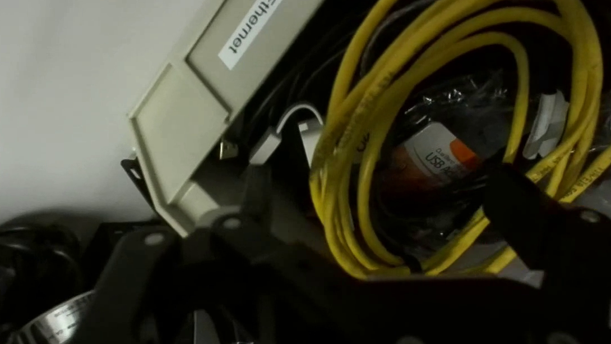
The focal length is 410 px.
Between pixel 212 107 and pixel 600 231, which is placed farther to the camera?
pixel 212 107

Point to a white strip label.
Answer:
(263,16)

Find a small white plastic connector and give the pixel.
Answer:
[266, 148]

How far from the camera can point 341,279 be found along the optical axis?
0.086 m

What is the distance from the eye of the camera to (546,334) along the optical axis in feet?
0.227

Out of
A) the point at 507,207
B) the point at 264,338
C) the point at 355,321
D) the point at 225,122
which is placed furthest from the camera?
the point at 225,122

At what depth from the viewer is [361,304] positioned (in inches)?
3.00

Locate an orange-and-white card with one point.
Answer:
(433,156)

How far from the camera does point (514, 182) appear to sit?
0.143m

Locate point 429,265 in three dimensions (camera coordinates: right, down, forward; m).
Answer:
(0.073, 0.055, 0.241)

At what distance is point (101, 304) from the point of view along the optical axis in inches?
3.34

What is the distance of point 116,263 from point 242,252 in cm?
2.9

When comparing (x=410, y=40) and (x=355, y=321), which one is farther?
(x=410, y=40)

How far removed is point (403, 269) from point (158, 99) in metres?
0.170

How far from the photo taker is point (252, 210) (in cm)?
12.5

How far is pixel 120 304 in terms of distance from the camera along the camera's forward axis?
85 mm

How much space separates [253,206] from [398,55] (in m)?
0.103

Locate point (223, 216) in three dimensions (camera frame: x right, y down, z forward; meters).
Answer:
(-0.023, 0.012, 0.116)

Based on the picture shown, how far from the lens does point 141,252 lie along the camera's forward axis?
0.100 metres

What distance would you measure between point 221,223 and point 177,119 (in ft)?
0.409
